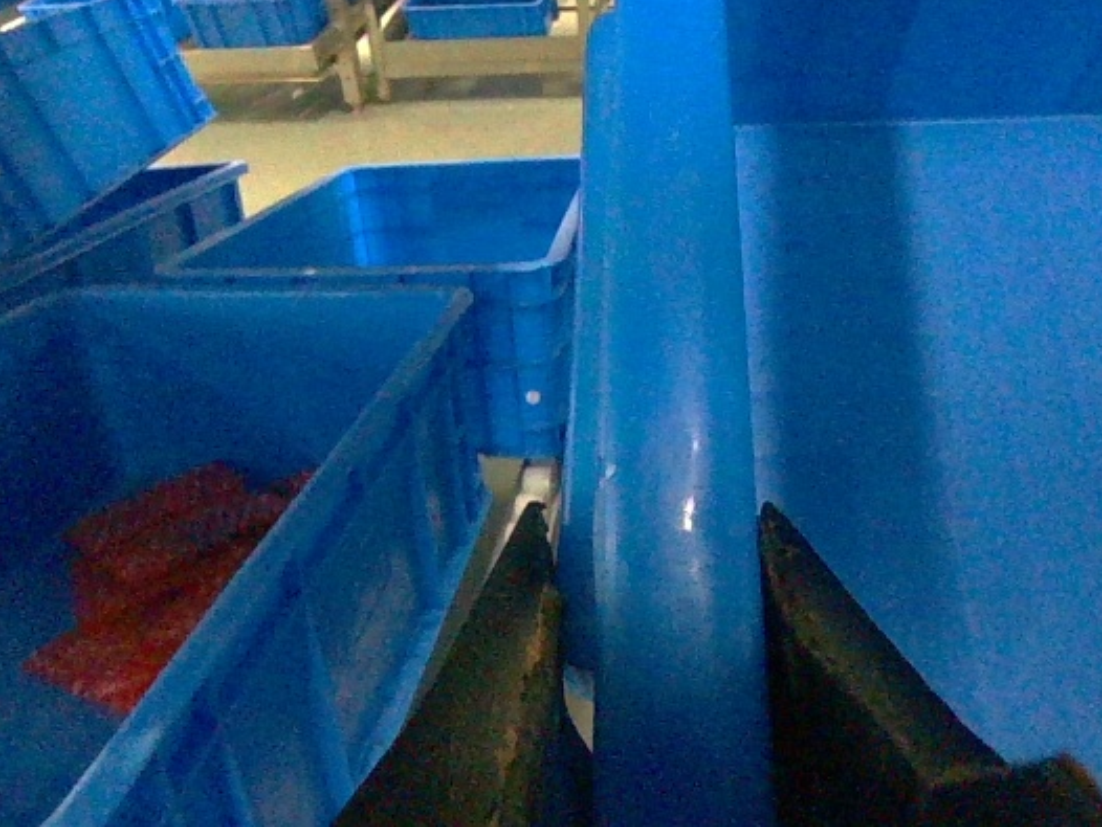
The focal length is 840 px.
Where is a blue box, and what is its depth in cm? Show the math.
Position in the image: (72, 99)
Edge pixels: (6, 31), (68, 220)
Apparent size = √((68 - 6)² + (220 - 31)²) = 199 px
True size ≈ 16.9 cm
Depth = focal length × true size / apparent size = 840 × 16.9 / 199 = 71.3 cm
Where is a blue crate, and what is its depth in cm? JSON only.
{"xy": [82, 398], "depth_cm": 62.5}
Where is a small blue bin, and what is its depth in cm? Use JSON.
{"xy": [166, 210], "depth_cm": 88.5}
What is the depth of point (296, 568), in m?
0.319
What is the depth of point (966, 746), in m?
0.065
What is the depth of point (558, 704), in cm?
7.2
